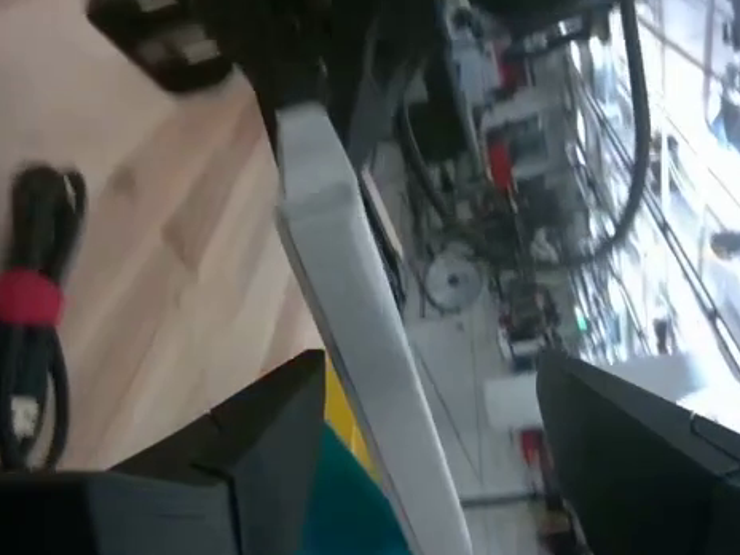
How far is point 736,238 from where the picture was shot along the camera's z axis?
3.820 meters

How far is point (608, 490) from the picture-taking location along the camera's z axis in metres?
0.079

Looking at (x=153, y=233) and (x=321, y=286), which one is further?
(x=153, y=233)

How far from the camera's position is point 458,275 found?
4.656 meters

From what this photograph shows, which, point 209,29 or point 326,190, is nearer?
point 326,190

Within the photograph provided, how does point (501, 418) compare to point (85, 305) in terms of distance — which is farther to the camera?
point (501, 418)

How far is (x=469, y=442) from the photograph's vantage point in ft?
14.164

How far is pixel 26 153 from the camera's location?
246mm

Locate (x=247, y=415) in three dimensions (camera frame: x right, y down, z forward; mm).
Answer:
(-17, 20, 75)

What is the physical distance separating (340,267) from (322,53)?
107 mm

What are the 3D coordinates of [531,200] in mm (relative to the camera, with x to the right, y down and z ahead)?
(1482, -706, 4712)

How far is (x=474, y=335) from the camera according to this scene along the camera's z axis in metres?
4.621

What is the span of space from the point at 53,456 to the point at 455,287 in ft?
14.922

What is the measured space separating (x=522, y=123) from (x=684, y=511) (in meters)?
5.038

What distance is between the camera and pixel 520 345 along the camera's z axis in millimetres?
4702

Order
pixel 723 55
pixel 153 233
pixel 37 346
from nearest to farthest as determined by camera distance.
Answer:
pixel 37 346
pixel 153 233
pixel 723 55

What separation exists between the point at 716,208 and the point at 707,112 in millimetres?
748

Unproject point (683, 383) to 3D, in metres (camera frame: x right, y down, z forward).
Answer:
(2.510, 0.849, 4.056)

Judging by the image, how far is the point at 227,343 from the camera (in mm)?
364

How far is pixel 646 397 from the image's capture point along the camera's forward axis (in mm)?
80

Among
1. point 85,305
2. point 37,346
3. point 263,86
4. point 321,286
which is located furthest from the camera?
point 85,305

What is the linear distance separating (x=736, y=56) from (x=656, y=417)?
4.731 meters

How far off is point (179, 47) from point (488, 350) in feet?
14.971
